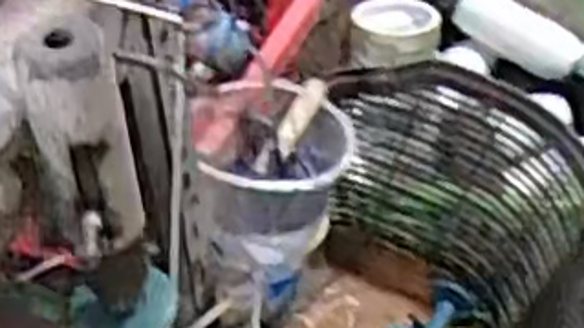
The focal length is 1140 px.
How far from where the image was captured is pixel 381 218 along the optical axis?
1.09m

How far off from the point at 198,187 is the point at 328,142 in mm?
145

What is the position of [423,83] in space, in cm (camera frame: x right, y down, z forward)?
(11.2, -6.8, 97.6)

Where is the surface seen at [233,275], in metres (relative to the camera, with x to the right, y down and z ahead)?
(-0.035, 0.067, 0.674)

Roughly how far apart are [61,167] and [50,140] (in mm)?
13

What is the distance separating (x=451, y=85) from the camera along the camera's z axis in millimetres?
973

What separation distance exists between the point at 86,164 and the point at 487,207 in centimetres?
70.2

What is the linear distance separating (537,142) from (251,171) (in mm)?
390

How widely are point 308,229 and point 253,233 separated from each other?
0.132 feet

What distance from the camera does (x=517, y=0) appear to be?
1.32 metres

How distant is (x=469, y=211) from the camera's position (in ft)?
3.50

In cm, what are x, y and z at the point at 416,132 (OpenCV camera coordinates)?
(11.1, -2.7, 101.6)

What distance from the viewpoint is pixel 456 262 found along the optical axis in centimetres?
110.8

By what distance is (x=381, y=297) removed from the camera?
107.7 cm

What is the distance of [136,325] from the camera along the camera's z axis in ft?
1.61

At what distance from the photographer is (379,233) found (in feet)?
3.62

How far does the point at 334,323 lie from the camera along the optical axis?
1.07m

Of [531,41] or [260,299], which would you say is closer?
[260,299]

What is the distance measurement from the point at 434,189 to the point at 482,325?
0.434 feet
